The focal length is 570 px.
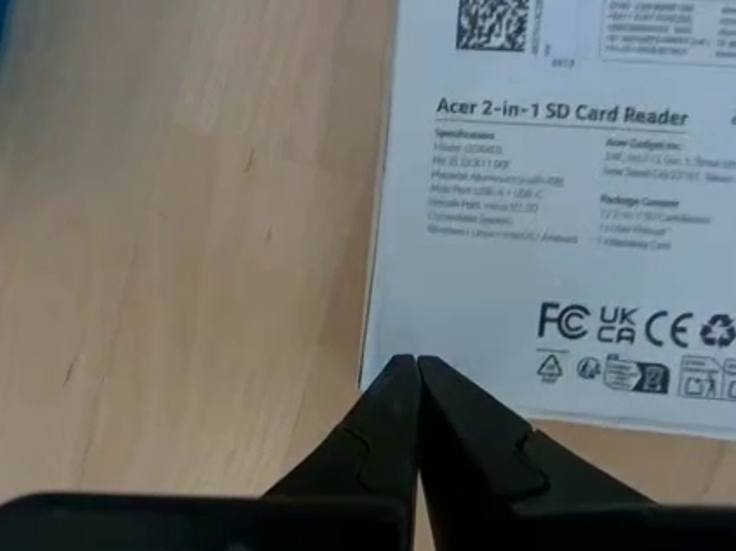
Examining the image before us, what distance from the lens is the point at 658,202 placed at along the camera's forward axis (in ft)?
0.347

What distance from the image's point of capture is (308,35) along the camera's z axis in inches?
4.85

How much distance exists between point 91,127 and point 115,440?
2.88 inches

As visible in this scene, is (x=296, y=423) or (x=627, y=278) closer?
(x=627, y=278)

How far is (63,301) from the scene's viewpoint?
5.05 inches

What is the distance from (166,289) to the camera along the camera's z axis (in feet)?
0.418

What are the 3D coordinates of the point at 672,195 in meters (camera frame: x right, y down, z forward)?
(0.056, -0.015, 0.106)

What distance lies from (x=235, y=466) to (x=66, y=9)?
4.38 inches

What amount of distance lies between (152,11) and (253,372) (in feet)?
0.277

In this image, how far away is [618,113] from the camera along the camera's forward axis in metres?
0.105

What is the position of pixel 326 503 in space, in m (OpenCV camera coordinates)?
(-0.003, 0.014, 0.035)

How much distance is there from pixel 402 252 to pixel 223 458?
6.5cm

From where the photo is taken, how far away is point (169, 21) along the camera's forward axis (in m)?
0.124

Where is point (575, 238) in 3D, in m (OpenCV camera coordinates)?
(0.038, -0.007, 0.107)

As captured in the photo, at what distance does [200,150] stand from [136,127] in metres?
0.016

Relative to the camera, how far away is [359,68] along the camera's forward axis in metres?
0.123

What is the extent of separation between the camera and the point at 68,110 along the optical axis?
12.5cm

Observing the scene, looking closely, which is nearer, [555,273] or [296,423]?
[555,273]

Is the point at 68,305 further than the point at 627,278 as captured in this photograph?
Yes

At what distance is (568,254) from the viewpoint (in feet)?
0.350

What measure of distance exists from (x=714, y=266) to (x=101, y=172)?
0.421ft
